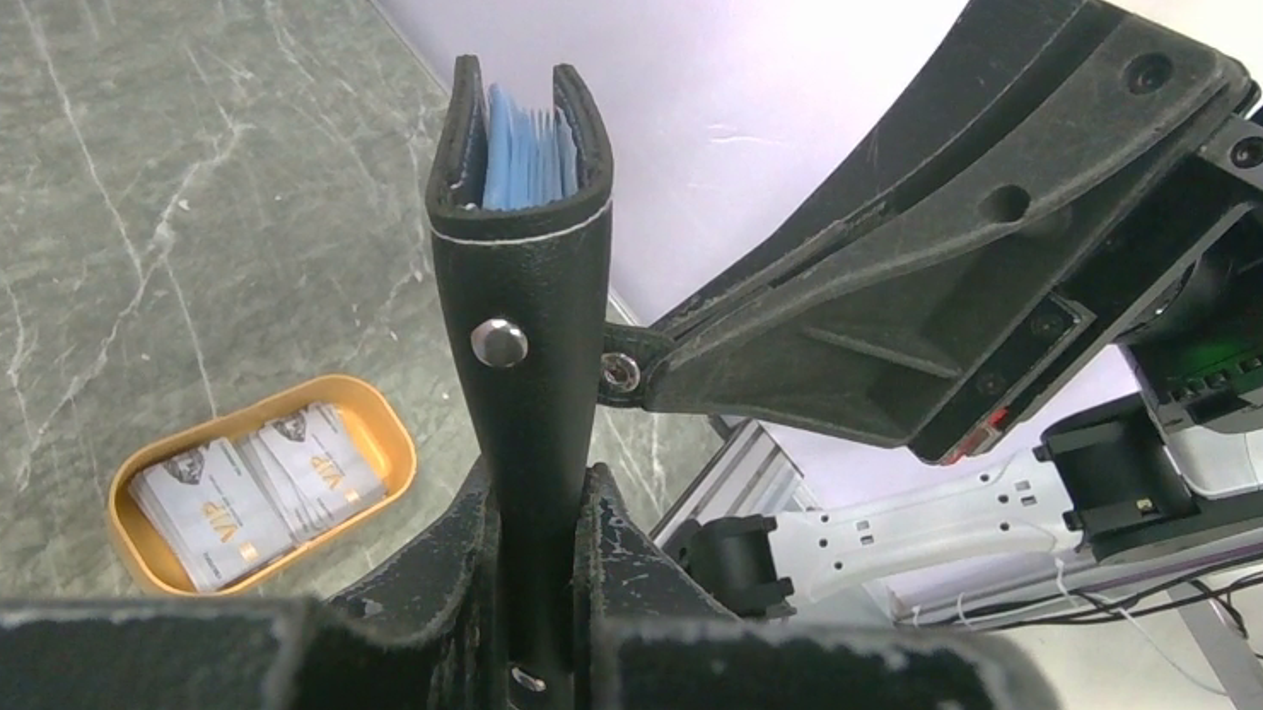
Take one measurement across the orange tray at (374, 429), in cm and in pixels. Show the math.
Physical size ≈ 19.4 cm
Edges: (116, 549), (406, 434)
Size in pixels = sqrt((406 - 116)^2 + (549 - 434)^2) = 312 px
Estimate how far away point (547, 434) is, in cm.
9.5
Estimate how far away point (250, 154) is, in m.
0.63
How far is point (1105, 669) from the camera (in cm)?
81.0
